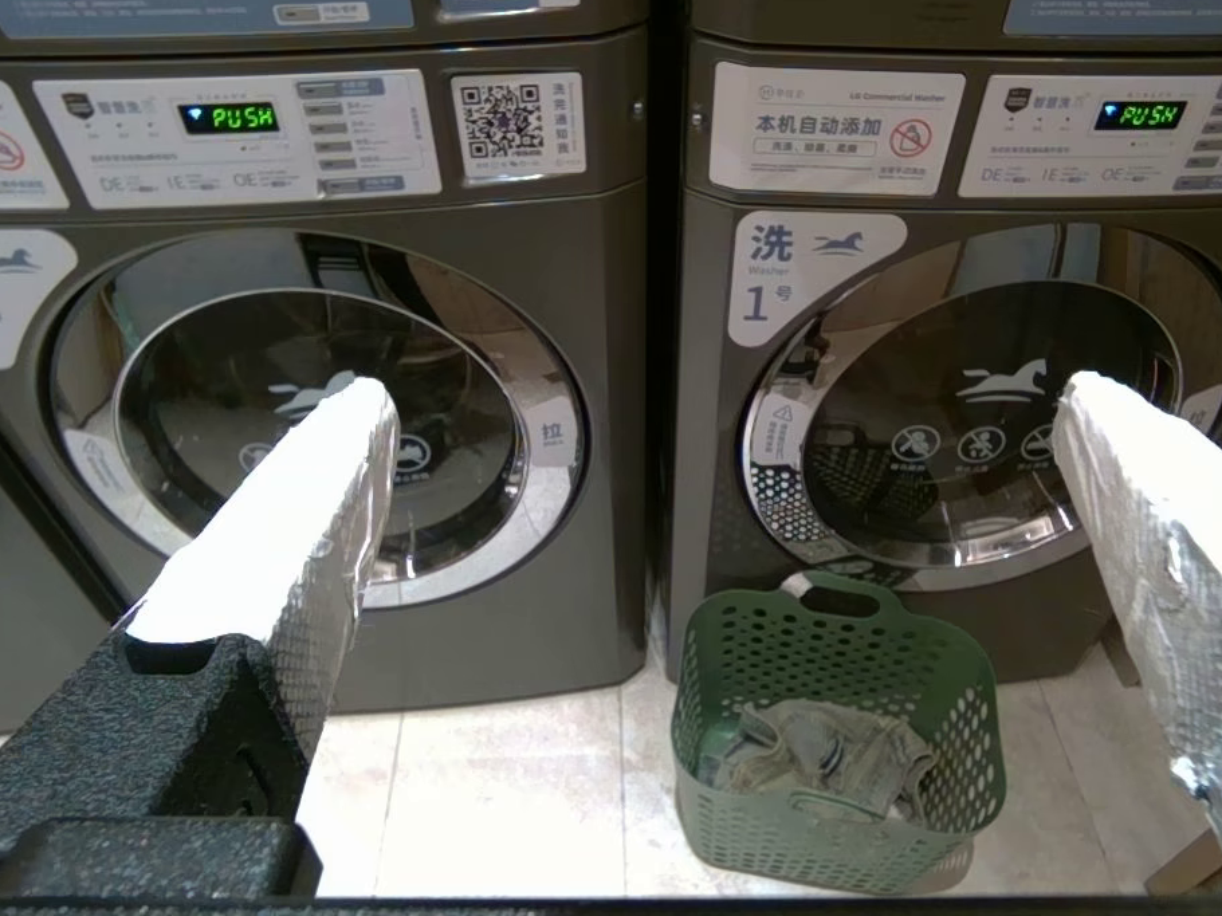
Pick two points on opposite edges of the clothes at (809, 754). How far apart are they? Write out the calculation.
Real size ≈ 26.1 cm
Edges: (732, 737), (919, 780)
Size in the image = √((919 − 732)² + (780 − 737)²) = 192 px
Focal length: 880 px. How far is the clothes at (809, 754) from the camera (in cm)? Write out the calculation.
Depth = focal length × real size ÷ size in the image = 880 × 26.1 ÷ 192 = 119.6 cm
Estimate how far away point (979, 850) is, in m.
1.212
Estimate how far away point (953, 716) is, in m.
1.147
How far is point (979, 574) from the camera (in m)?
1.100
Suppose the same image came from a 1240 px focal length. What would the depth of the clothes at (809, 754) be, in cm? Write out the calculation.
Depth = focal length × real size ÷ size in the image = 1240 × 26.1 ÷ 192 = 168.6 cm
